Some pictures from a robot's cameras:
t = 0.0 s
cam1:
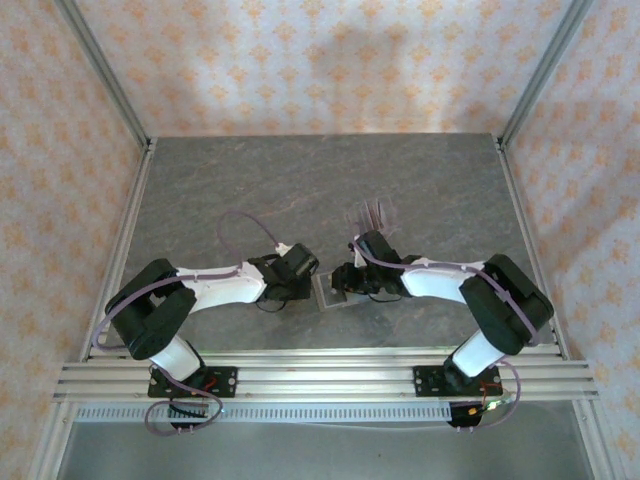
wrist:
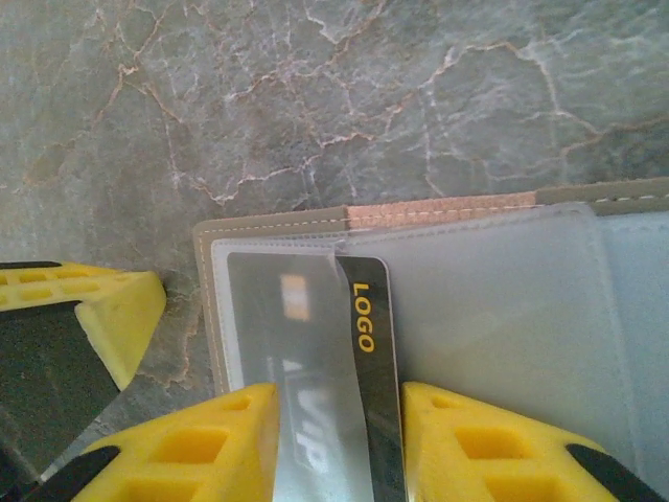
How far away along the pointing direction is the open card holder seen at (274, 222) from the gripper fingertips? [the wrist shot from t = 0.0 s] 0.04m
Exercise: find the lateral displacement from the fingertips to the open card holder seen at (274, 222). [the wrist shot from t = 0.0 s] Left: 0.02m
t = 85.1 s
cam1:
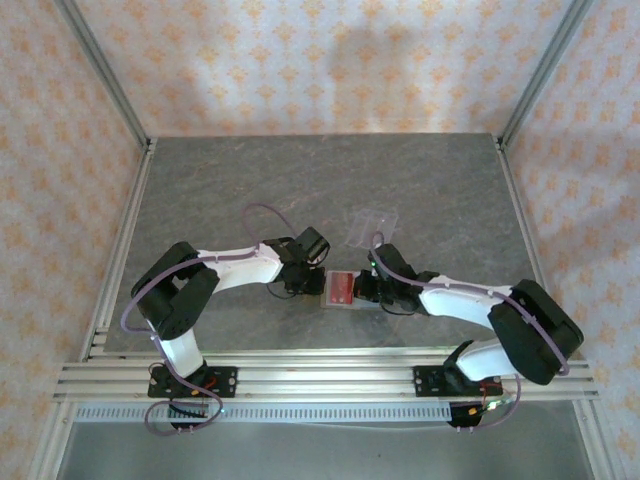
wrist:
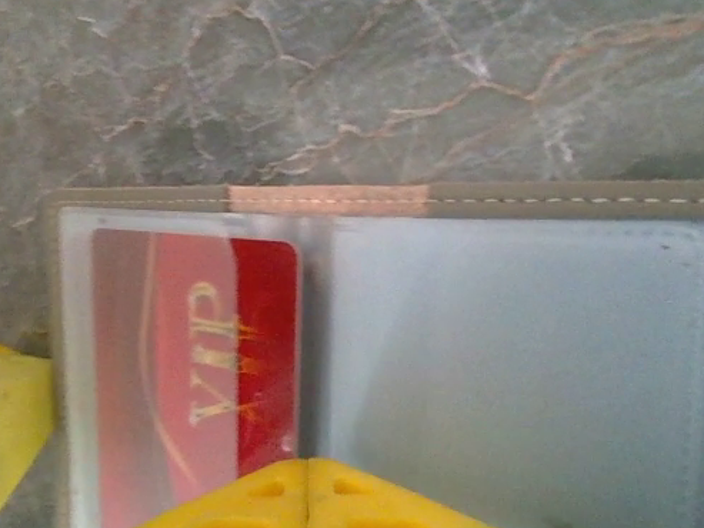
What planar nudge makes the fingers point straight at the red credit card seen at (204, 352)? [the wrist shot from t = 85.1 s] Left: 0.02m; up: 0.01m
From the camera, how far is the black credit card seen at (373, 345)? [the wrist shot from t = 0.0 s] 0.10m
